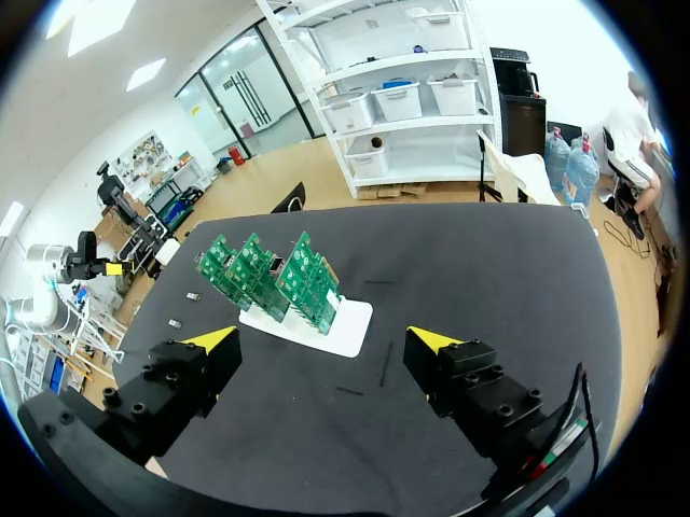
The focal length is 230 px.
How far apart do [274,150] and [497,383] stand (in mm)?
4298

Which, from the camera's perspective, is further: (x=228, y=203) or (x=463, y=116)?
(x=228, y=203)

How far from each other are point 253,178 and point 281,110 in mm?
1242

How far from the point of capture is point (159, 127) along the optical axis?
2.955m

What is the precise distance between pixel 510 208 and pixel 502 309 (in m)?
0.204

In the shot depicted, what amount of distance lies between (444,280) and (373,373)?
0.509 feet

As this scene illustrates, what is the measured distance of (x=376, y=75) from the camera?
4.328ft

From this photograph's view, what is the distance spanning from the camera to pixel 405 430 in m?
0.177

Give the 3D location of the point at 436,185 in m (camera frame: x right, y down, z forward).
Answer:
(0.786, -0.490, 1.521)

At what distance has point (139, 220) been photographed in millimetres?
1669

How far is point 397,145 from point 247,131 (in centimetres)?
312.2

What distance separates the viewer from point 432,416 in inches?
6.93

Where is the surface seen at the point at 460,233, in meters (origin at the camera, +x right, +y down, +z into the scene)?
(0.209, -0.029, 0.323)

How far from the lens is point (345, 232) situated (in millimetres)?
429

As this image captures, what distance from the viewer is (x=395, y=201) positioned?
159.1 cm

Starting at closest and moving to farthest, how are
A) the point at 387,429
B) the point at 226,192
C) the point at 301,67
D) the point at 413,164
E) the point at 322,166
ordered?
the point at 387,429
the point at 301,67
the point at 413,164
the point at 322,166
the point at 226,192

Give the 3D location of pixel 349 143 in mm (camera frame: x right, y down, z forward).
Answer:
(153, -861, 1674)

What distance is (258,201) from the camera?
246.0 centimetres

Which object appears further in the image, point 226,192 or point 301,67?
point 226,192

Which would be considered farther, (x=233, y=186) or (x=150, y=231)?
(x=233, y=186)

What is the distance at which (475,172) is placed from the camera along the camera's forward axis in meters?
1.250

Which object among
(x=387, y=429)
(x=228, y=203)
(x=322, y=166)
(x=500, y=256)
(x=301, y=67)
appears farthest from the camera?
(x=228, y=203)

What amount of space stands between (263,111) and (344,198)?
2.642m
